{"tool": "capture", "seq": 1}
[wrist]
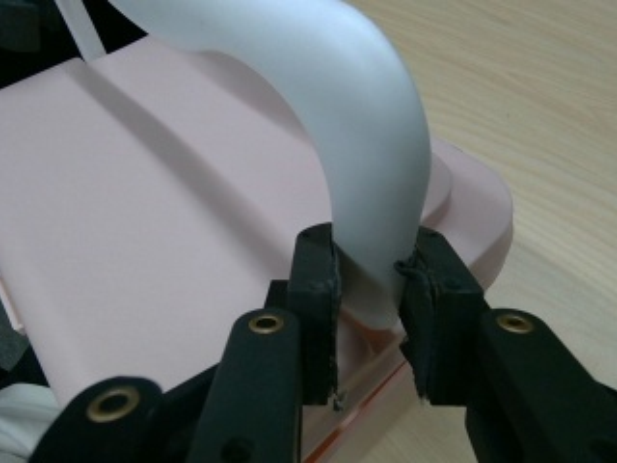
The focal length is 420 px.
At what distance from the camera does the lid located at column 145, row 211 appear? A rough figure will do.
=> 0.15 metres
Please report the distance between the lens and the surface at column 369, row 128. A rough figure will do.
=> 0.07 metres
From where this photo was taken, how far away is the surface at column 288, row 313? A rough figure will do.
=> 0.07 metres
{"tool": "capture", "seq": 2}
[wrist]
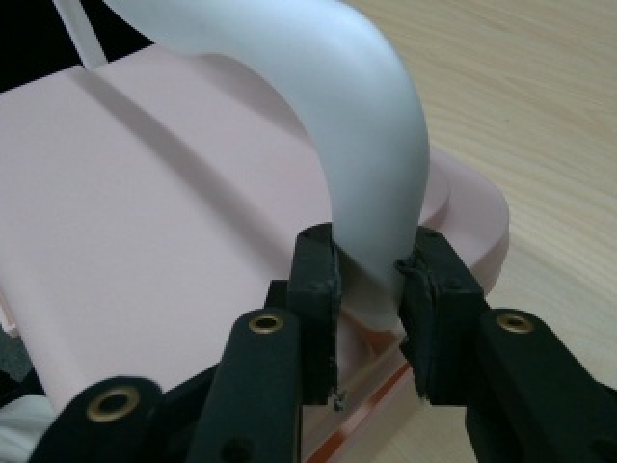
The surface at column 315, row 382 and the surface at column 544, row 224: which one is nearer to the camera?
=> the surface at column 315, row 382
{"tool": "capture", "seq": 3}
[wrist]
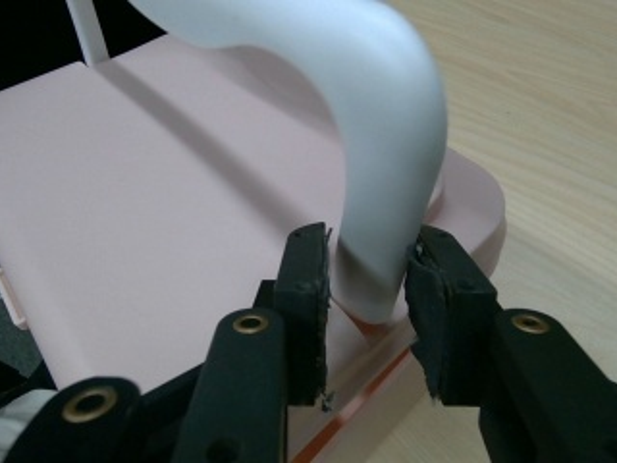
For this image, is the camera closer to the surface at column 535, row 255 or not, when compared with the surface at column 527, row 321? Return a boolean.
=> false
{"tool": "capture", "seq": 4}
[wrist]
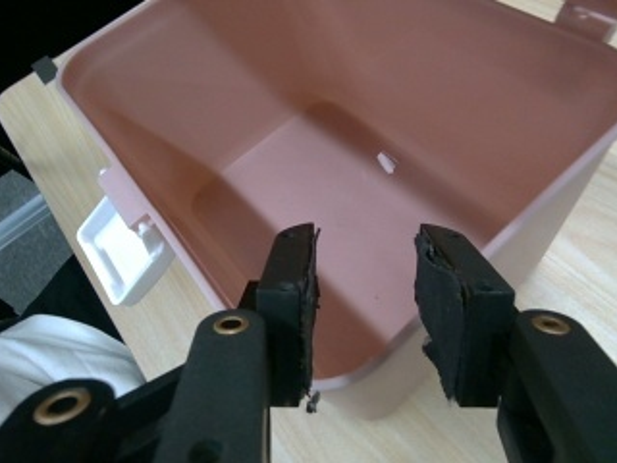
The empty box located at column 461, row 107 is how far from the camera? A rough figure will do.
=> 0.22 metres
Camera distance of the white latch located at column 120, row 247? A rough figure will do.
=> 0.17 metres
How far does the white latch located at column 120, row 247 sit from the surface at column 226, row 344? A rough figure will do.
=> 0.13 metres
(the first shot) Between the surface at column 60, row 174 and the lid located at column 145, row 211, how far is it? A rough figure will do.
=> 0.05 metres
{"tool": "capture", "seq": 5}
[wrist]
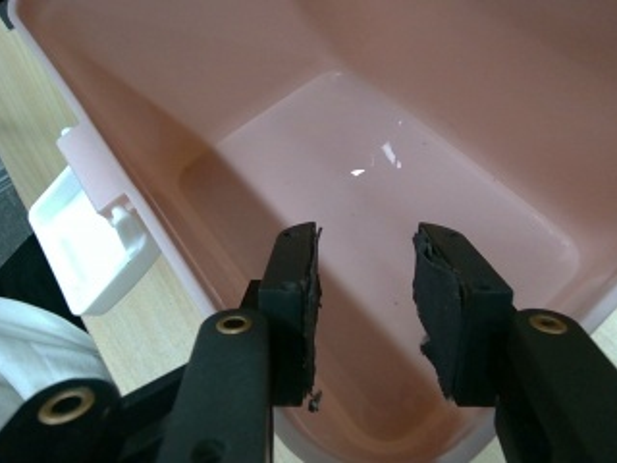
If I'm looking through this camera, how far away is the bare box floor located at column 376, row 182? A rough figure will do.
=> 0.25 metres
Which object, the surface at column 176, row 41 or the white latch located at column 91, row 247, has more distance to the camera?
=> the surface at column 176, row 41
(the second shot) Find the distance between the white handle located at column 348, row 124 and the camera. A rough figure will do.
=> 0.07 metres
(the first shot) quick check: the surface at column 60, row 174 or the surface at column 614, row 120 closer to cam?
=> the surface at column 60, row 174
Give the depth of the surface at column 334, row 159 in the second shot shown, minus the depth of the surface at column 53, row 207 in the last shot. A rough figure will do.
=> -0.06 metres
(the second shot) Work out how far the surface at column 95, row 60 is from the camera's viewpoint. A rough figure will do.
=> 0.21 metres
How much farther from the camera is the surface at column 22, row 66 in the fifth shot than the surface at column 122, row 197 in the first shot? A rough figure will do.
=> 0.21 metres
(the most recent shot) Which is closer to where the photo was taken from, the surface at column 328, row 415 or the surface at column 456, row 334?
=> the surface at column 456, row 334
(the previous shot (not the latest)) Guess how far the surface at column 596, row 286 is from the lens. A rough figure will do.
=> 0.22 metres
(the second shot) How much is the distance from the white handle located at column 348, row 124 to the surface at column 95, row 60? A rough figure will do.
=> 0.19 metres
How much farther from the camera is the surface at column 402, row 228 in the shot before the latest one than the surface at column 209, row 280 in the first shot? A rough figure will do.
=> 0.15 metres
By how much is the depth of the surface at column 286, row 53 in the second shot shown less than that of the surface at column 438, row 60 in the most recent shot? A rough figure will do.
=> 0.15 metres
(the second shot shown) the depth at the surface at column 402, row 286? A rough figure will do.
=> 0.09 metres
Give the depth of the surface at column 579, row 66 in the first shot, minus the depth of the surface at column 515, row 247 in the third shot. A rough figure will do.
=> 0.06 metres
